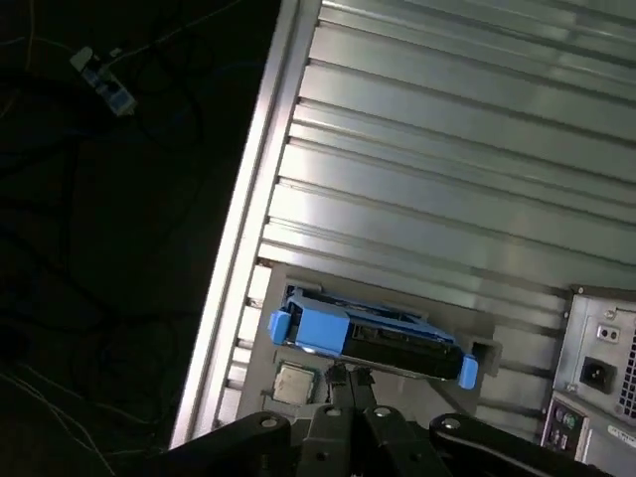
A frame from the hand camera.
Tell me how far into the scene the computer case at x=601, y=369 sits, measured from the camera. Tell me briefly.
The range from the camera to the computer case at x=601, y=369 is 32.6 cm.
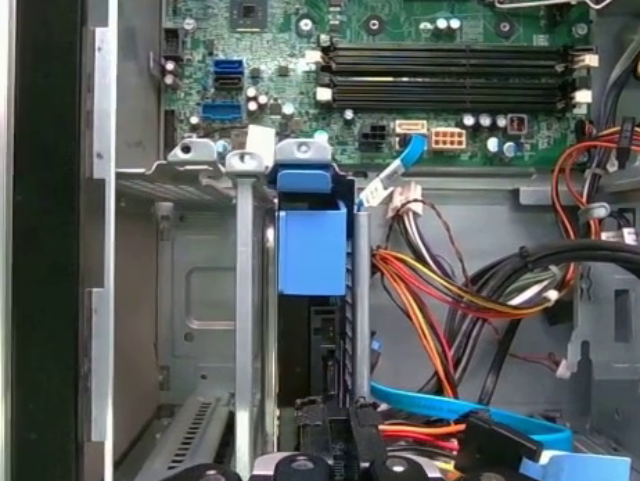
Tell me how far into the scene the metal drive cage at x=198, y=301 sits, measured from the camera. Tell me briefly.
The range from the camera to the metal drive cage at x=198, y=301 is 32.5 cm.
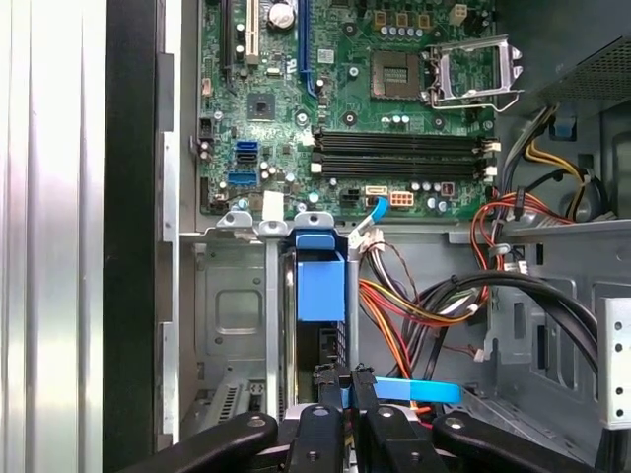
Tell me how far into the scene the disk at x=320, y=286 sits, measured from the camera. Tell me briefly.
The range from the camera to the disk at x=320, y=286 is 17.3 cm.
